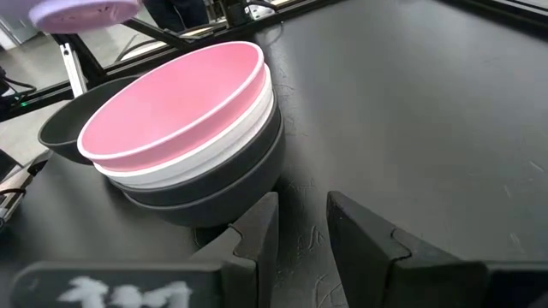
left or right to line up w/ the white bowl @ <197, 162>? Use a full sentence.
The lateral correction needed for the white bowl @ <197, 162> is to the left.
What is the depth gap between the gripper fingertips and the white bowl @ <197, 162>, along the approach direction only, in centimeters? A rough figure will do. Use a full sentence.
For the fingertips to be even with the white bowl @ <197, 162>, the arm must advance 6 centimeters.
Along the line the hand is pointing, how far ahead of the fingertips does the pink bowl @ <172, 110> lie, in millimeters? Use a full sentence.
The axial distance from the jaws to the pink bowl @ <172, 110> is 175 millimeters.
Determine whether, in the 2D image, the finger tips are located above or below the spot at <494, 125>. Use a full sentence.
In the 2D image, the finger tips are below the spot at <494, 125>.
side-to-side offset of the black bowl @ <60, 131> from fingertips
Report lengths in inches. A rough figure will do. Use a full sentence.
I need to move sideways to line up with the black bowl @ <60, 131>, and the move is 12 inches left.
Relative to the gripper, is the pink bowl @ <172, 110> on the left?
yes
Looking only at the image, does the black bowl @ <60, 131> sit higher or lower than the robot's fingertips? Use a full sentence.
In the image, the black bowl @ <60, 131> appears higher than the robot's fingertips.
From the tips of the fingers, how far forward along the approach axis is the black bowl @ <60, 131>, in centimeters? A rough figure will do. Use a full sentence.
Only counting the approach direction, the black bowl @ <60, 131> is forward of the fingertip plane by 26 centimeters.
